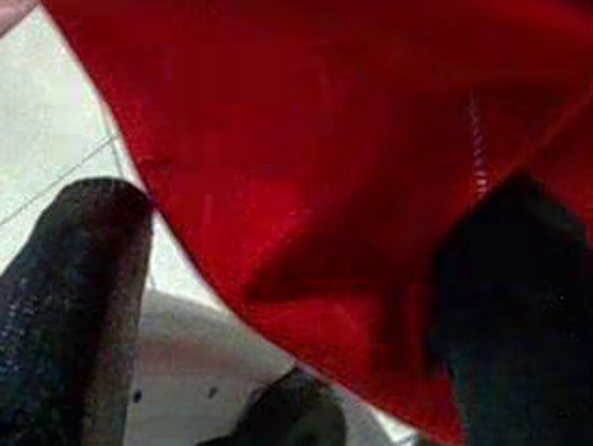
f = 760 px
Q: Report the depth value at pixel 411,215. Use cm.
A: 8.2cm
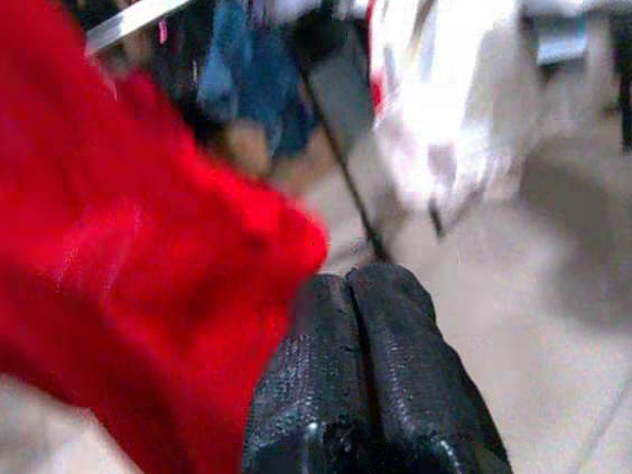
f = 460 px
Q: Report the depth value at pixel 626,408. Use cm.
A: 72.0cm
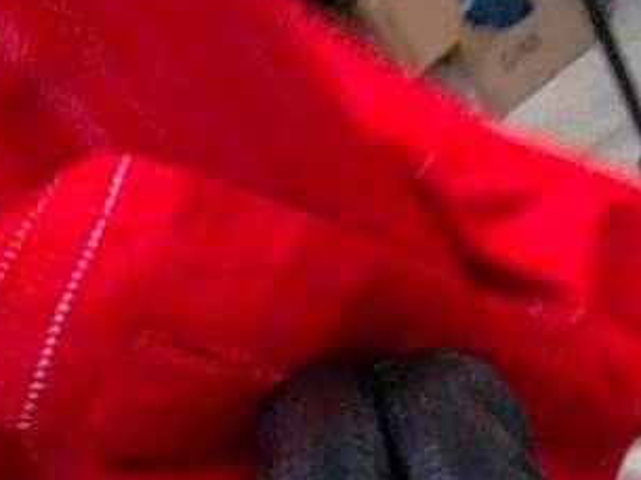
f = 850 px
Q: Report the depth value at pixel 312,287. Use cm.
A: 8.5cm
